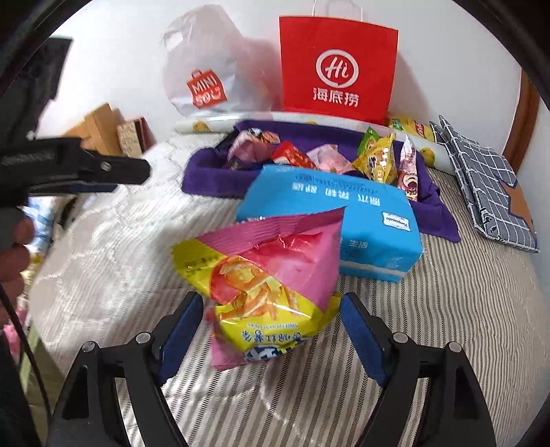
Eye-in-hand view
Point (347, 387) is at a depth of 12.5 centimeters.
Of point (316, 172) and point (322, 114), the one in front from the camera's view is point (316, 172).
Point (319, 137) is at a depth of 36.6 centimeters.
The distance between the camera and point (306, 127) comes out to 36.5 centimeters.
The depth of point (237, 145) is 26.7 centimeters.
The estimated distance from point (319, 137) to point (347, 387) is 39.3 centimeters.
Measured in 3D, the distance from point (316, 172) to point (237, 145) is 12.9 centimeters.
From the lens, point (299, 238) is about 11.3 centimeters away.
